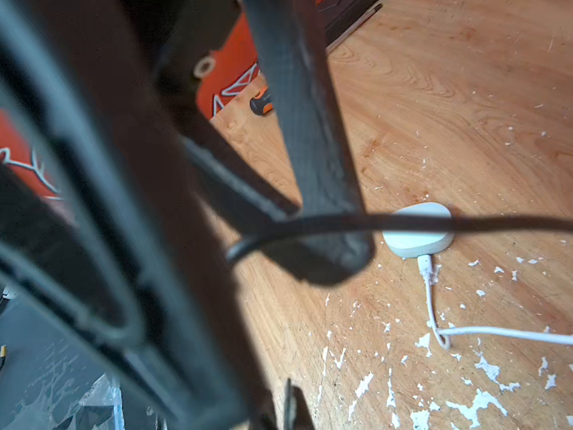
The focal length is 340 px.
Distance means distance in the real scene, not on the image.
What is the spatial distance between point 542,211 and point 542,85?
140mm

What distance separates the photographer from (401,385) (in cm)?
27.2

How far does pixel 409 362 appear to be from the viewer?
27.7cm

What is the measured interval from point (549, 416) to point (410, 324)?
10.0 cm

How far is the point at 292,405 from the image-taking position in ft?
0.288

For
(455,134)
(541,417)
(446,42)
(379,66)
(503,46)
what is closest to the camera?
(541,417)

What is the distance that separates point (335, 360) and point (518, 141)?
25.8 cm

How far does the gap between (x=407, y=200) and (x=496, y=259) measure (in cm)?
9.7

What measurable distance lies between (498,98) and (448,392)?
0.919 feet

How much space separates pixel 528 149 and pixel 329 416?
0.934 ft

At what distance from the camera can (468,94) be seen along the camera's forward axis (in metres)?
0.386

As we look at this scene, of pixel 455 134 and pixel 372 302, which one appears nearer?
pixel 372 302

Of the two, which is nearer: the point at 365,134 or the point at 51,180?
the point at 51,180

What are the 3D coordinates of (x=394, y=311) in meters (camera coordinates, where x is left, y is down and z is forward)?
(-0.095, 0.079, 0.303)

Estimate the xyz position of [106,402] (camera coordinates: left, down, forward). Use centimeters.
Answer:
(21.7, 20.9, 41.1)

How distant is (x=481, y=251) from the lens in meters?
0.294

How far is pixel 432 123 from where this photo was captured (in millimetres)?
388

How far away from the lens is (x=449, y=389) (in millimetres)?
255

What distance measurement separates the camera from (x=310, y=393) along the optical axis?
0.302 metres

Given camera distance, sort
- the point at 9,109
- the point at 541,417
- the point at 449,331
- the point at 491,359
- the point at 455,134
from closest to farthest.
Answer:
the point at 9,109, the point at 541,417, the point at 491,359, the point at 449,331, the point at 455,134

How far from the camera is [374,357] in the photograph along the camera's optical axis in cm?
29.2

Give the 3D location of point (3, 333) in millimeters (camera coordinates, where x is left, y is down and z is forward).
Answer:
(513, 199, 613)

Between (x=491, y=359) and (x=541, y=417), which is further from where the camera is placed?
(x=491, y=359)
